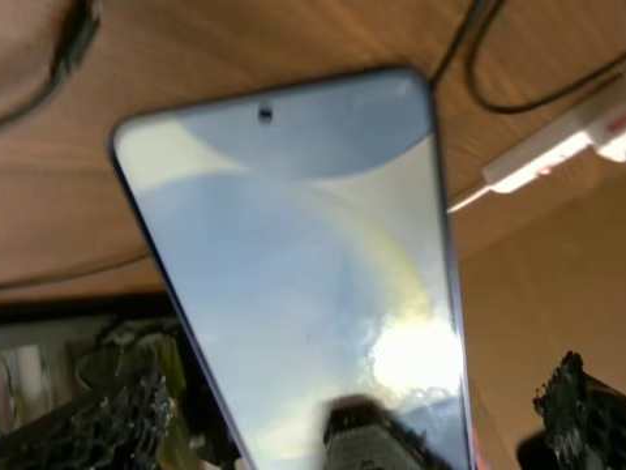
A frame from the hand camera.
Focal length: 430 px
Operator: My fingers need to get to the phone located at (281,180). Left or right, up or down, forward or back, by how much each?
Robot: Left 1.8 centimeters; up 4.1 centimeters; forward 2.1 centimeters
